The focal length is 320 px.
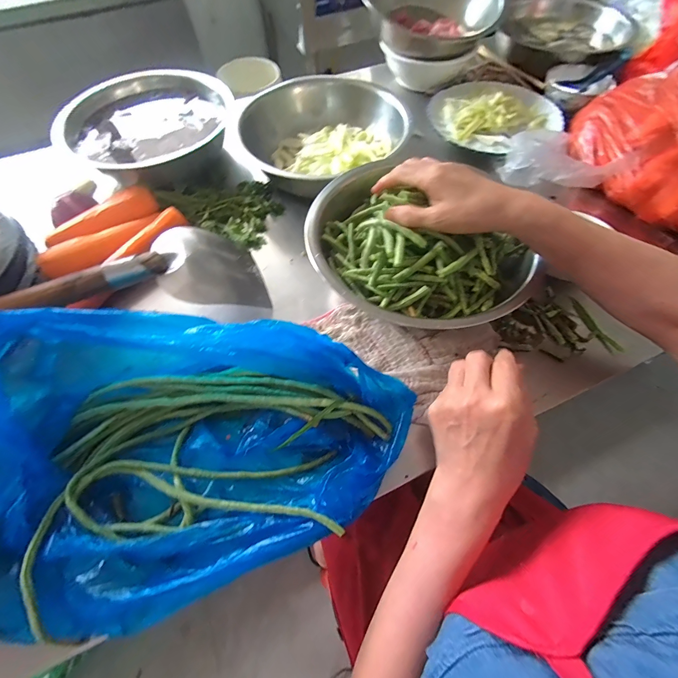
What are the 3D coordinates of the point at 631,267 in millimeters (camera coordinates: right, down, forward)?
(280, -69, 309)

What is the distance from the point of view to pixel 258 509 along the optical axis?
29.7cm

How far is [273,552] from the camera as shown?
0.283 m

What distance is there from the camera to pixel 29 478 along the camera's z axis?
28.3cm

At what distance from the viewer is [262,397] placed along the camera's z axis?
33.2 cm

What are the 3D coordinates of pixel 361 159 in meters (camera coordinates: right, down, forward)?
(0.038, -0.299, 0.539)

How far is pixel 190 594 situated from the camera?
0.869 ft

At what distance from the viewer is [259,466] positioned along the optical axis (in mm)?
327

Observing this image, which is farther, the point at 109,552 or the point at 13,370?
the point at 13,370

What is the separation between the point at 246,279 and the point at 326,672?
1.030 metres

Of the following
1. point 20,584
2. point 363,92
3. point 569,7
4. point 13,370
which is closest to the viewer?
point 20,584

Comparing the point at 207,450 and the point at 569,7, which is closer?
the point at 207,450

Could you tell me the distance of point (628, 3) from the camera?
708 mm

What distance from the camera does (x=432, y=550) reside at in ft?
0.872

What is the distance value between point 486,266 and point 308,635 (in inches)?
41.55

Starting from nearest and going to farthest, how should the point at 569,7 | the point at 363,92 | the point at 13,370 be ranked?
the point at 13,370
the point at 363,92
the point at 569,7

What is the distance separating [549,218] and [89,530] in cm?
50.2

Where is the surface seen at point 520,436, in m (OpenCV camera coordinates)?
(0.142, 0.077, 0.254)

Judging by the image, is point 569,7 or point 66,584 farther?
point 569,7

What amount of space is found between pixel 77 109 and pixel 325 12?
131.8 cm

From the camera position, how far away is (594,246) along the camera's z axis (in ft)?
1.030

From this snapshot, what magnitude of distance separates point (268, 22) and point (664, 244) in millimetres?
2221
